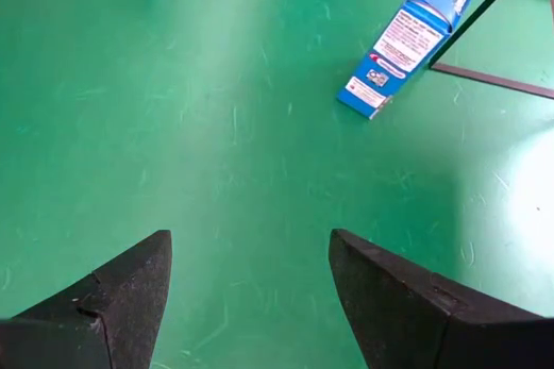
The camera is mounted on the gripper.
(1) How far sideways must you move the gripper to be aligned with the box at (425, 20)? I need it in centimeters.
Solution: right by 13.1 cm
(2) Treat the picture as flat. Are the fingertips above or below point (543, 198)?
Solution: below
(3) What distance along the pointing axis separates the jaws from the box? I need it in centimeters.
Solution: 17.7 cm
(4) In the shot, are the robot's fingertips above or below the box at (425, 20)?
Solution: below
